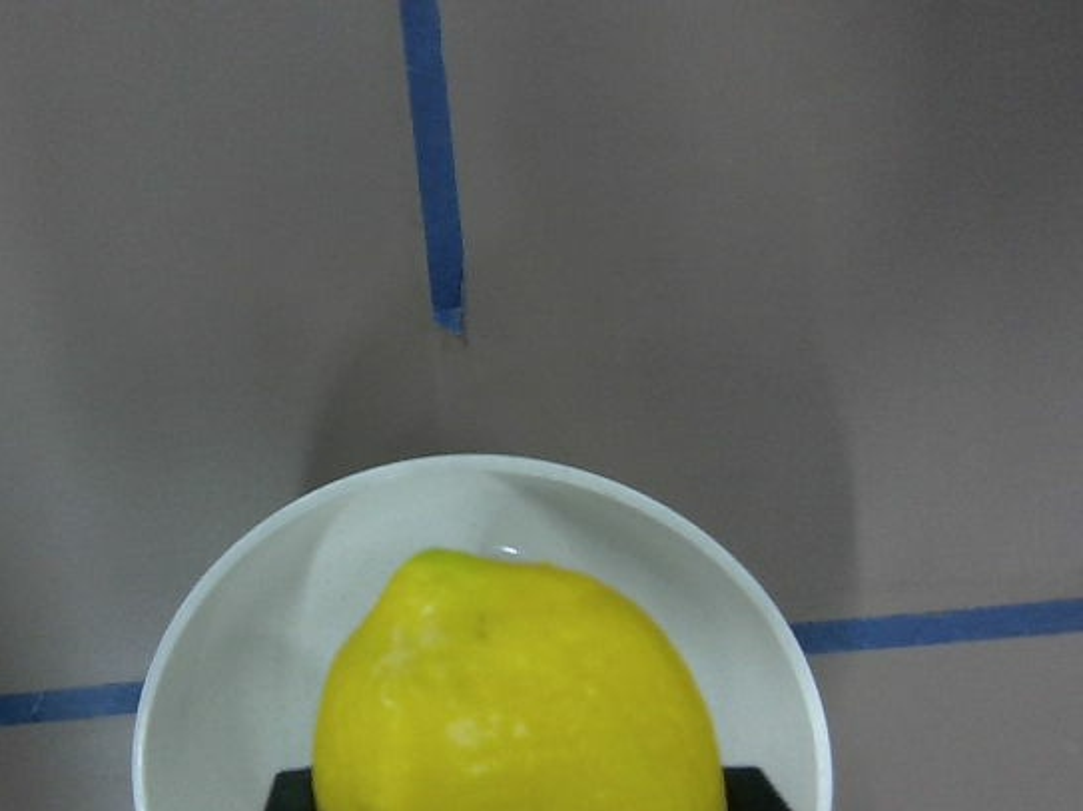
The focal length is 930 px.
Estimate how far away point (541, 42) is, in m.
0.236
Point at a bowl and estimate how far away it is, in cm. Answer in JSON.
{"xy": [238, 668], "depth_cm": 23.3}
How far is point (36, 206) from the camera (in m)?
0.251
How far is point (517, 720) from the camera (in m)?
0.131
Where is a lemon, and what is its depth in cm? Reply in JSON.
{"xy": [517, 778], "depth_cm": 12.9}
